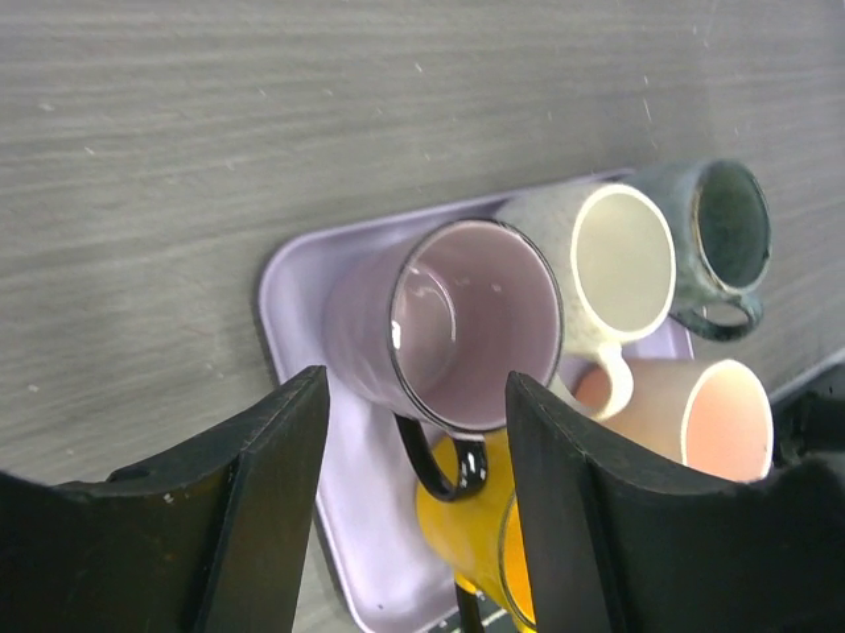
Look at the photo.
The lateral correction needed for the grey-green cup near (710, 201) is to the right.
Of the tray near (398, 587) and the purple cup near (453, 309), the one the claw is nearest to is the purple cup.
